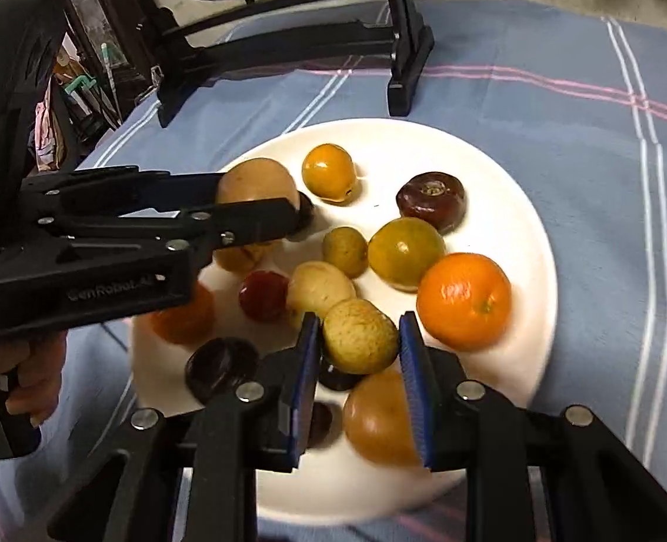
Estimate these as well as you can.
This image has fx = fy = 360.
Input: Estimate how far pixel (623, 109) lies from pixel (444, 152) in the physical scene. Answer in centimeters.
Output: 16.8
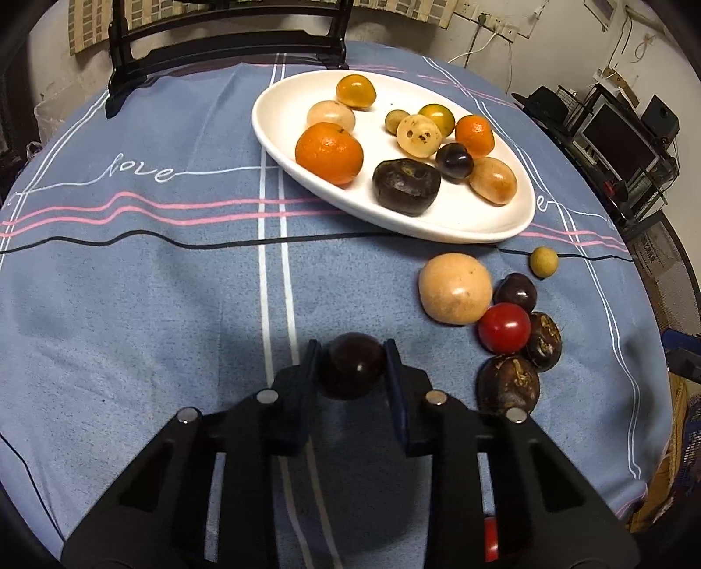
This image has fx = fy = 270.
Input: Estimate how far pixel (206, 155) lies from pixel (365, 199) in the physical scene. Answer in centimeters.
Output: 13.6
